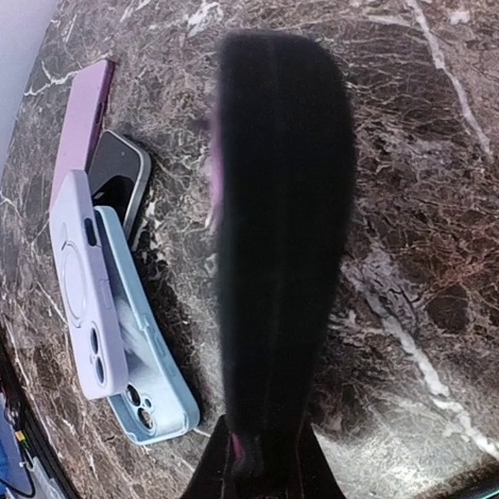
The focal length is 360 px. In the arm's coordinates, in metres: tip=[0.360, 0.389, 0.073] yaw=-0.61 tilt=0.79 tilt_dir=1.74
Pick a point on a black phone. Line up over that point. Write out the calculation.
Black phone: at (118, 170)
Where the gripper would land: (344, 380)
Gap right in the image ~ -0.149 m
Gap up in the image ~ 0.113 m
Image right, in the arm's axes = (cos(yaw), sin(yaw)) = (cos(-0.61), sin(-0.61)) = (0.820, -0.573)
Image up, in the arm's axes = (-sin(yaw), cos(yaw)) = (0.573, 0.820)
Move = gap right * image right + gap up * image up = -0.149 * (0.820, -0.573) + 0.113 * (0.573, 0.820) = (-0.057, 0.178) m
Goal = tip + move = (0.360, 0.389) + (-0.057, 0.178) = (0.303, 0.567) m
Distance to move = sqrt((-0.057)**2 + 0.178**2) = 0.187 m
Lined up to begin with (within 0.02 m)? 0.187 >= 0.02, so no
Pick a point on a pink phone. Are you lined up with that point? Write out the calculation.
Pink phone: at (85, 108)
Where the gripper would land: (344, 380)
Gap right in the image ~ -0.218 m
Gap up in the image ~ 0.184 m
Image right, in the arm's axes = (cos(yaw), sin(yaw)) = (cos(-0.61), sin(-0.61)) = (0.820, -0.573)
Image up, in the arm's axes = (-sin(yaw), cos(yaw)) = (0.573, 0.820)
Move = gap right * image right + gap up * image up = -0.218 * (0.820, -0.573) + 0.184 * (0.573, 0.820) = (-0.073, 0.276) m
Goal = tip + move = (0.360, 0.389) + (-0.073, 0.276) = (0.287, 0.665) m
Distance to move = sqrt((-0.073)**2 + 0.276**2) = 0.285 m
Lined up (within 0.02 m)? 0.285 >= 0.02, so no
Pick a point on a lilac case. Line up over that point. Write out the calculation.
Lilac case: at (97, 344)
Where the gripper would land: (344, 380)
Gap right in the image ~ -0.145 m
Gap up in the image ~ 0.001 m
Image right, in the arm's axes = (cos(yaw), sin(yaw)) = (cos(-0.61), sin(-0.61)) = (0.820, -0.573)
Image up, in the arm's axes = (-sin(yaw), cos(yaw)) = (0.573, 0.820)
Move = gap right * image right + gap up * image up = -0.145 * (0.820, -0.573) + 0.001 * (0.573, 0.820) = (-0.118, 0.084) m
Goal = tip + move = (0.360, 0.389) + (-0.118, 0.084) = (0.242, 0.473) m
Distance to move = sqrt((-0.118)**2 + 0.084**2) = 0.145 m
Lined up to begin with (within 0.02 m)? 0.145 >= 0.02, so no
